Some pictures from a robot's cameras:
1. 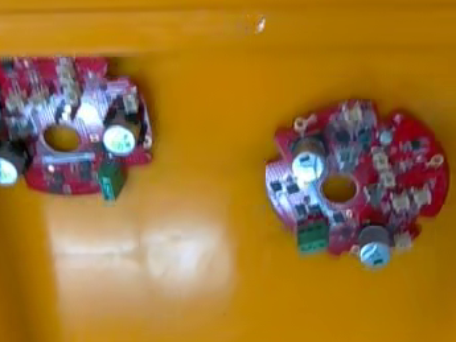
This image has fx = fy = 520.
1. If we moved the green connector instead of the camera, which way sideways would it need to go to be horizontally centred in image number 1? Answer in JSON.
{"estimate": "right"}
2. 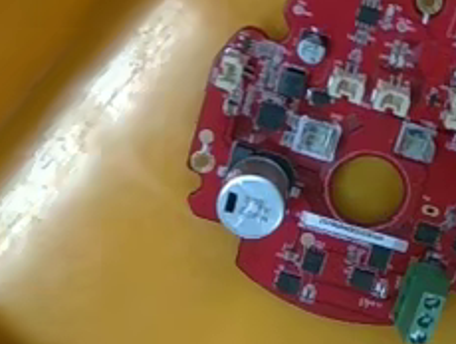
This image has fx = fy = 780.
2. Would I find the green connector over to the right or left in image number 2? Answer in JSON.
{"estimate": "right"}
